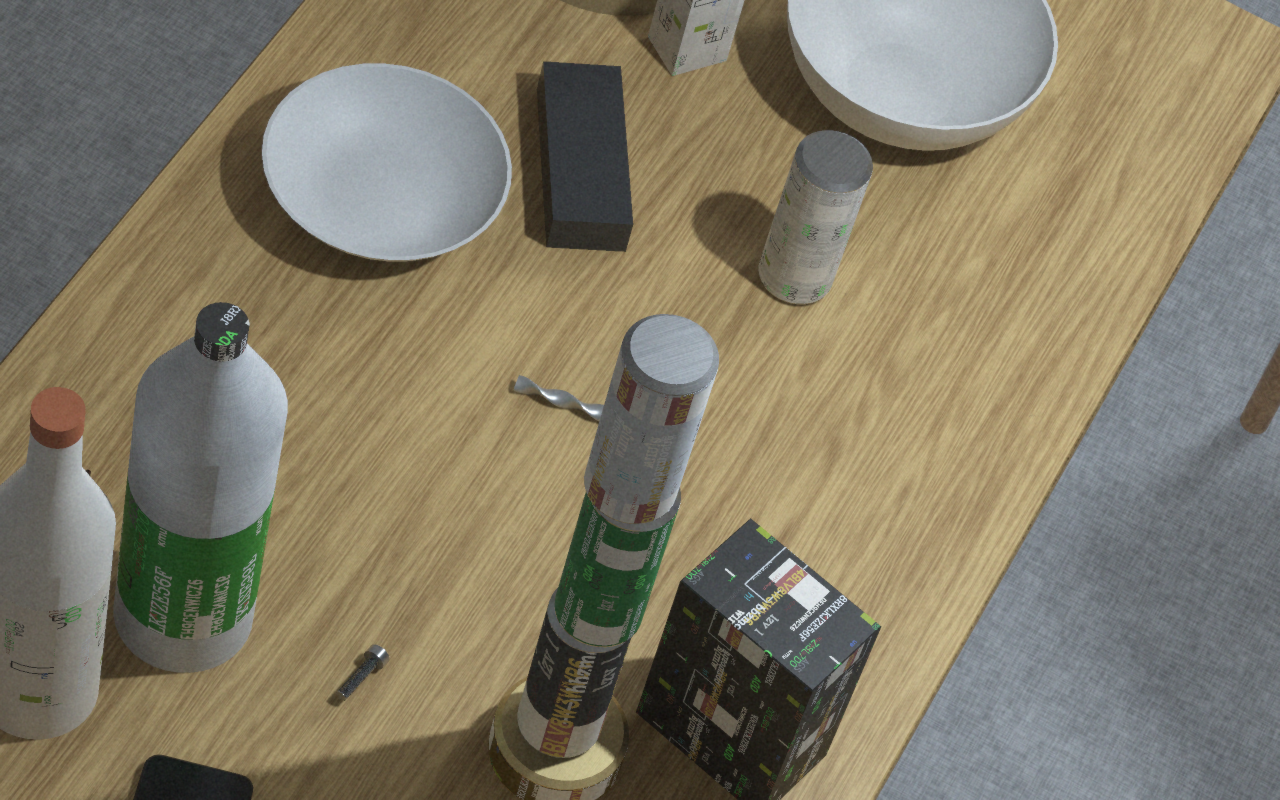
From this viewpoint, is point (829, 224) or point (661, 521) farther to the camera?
point (829, 224)

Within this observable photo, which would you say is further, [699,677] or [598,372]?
[598,372]

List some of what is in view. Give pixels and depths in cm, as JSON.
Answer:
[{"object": "bowl", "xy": [386, 162], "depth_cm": 255.3}, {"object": "bottle", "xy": [199, 496], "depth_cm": 213.5}]

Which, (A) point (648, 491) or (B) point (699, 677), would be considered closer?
(A) point (648, 491)

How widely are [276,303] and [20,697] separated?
0.379 m

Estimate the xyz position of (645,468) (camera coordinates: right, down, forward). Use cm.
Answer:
(0.3, 3.7, 200.1)

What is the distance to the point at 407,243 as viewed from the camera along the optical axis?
2.513 m

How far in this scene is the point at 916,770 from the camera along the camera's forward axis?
3.225 meters

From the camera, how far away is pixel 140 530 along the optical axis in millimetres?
2191

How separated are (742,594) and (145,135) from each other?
142.8 cm

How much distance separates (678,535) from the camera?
2.420 metres

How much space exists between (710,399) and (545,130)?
0.768 ft

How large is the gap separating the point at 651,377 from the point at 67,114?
1.654m

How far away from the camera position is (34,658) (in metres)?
2.174

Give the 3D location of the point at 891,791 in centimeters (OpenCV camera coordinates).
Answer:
(22.0, 34.2, 320.9)

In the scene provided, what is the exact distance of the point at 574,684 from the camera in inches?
86.28

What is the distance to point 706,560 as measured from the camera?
222.0 cm

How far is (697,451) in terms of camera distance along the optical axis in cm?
246.2
